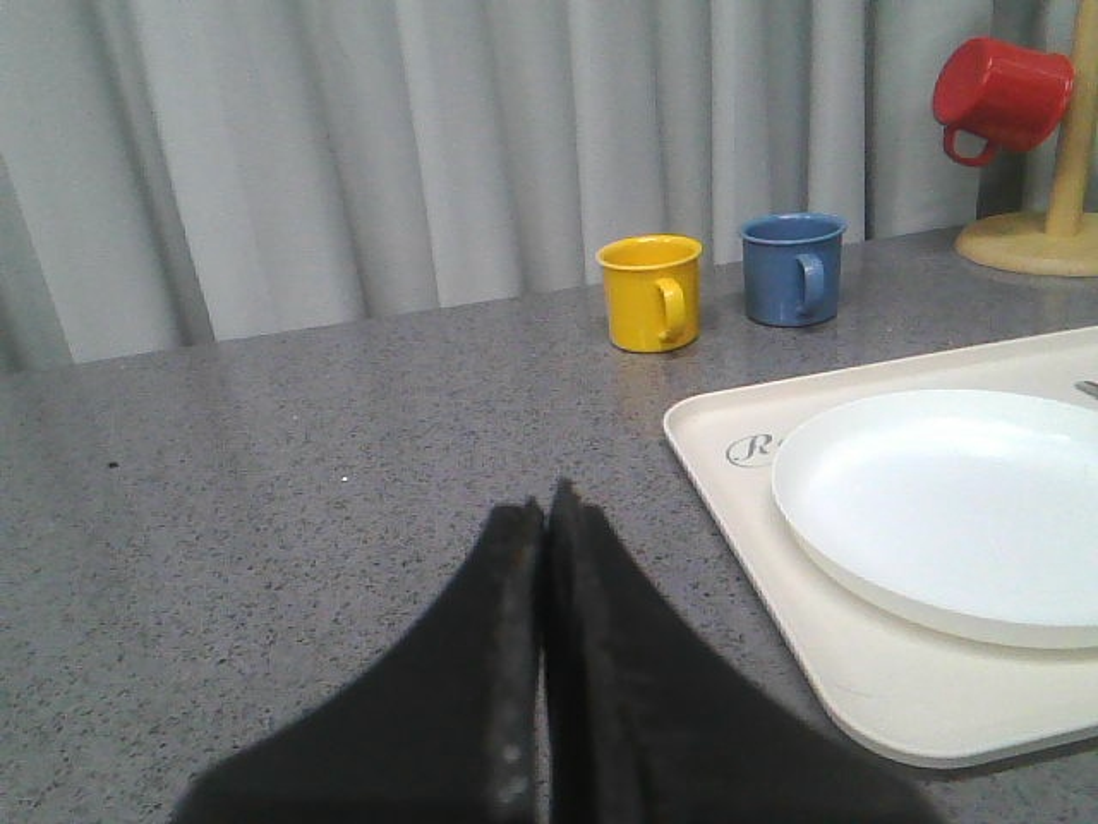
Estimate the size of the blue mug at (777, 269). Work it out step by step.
Actual span ≈ 6.9 cm
Edge pixels: (743, 269), (839, 269)
Span in pixels = 839 - 743 = 96 px
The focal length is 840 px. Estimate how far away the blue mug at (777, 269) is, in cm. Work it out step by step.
Depth = focal length * actual span / span in pixels = 840 * 6.9 / 96 = 60.4 cm
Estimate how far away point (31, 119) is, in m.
0.660
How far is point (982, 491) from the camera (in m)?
0.412
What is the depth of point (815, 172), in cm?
78.5
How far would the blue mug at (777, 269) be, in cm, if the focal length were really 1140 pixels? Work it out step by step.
Depth = focal length * actual span / span in pixels = 1140 * 6.9 / 96 = 81.9 cm
